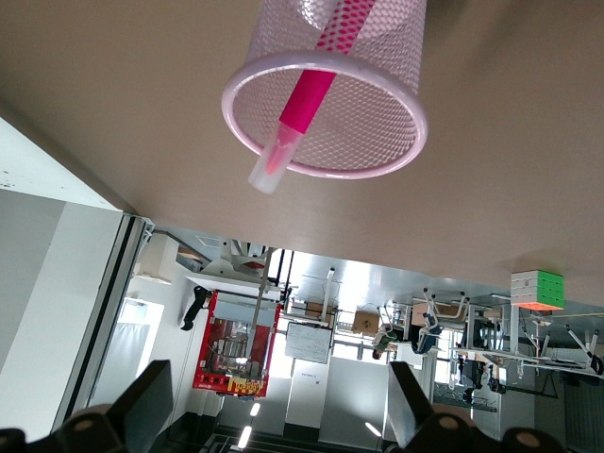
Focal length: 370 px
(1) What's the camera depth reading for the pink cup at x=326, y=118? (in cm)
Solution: 20.1cm
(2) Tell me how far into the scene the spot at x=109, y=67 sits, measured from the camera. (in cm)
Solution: 28.8cm
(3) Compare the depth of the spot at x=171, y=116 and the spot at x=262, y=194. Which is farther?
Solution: the spot at x=262, y=194
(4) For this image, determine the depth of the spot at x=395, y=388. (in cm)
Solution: 13.3cm
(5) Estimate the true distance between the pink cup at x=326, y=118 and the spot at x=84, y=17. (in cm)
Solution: 18.1cm
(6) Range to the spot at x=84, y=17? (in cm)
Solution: 24.1cm
